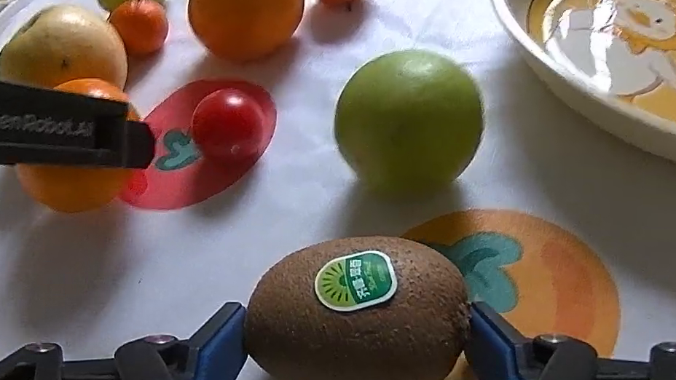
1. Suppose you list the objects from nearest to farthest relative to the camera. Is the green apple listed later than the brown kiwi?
yes
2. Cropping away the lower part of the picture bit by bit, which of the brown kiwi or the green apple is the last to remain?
the green apple
